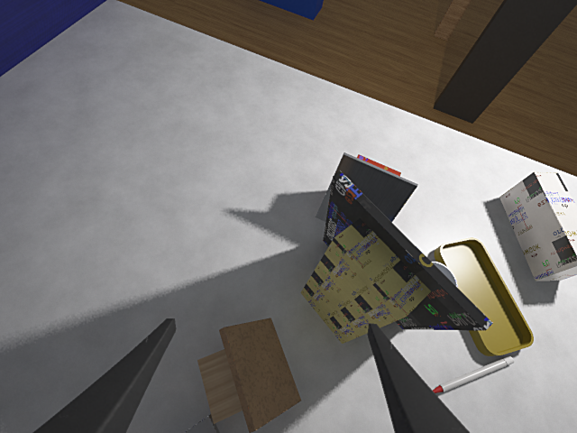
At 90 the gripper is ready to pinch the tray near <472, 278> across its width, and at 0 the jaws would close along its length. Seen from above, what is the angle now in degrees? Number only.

75

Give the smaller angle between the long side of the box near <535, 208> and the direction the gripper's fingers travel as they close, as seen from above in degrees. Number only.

85

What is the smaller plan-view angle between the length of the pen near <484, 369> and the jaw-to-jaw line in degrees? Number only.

19

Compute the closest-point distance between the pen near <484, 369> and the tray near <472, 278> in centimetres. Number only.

0.5

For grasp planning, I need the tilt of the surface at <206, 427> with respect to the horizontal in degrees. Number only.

0

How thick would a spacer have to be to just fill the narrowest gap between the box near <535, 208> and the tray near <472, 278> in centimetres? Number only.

7.4

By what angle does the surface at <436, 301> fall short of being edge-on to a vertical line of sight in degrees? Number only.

14

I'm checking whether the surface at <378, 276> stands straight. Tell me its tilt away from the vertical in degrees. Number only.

89

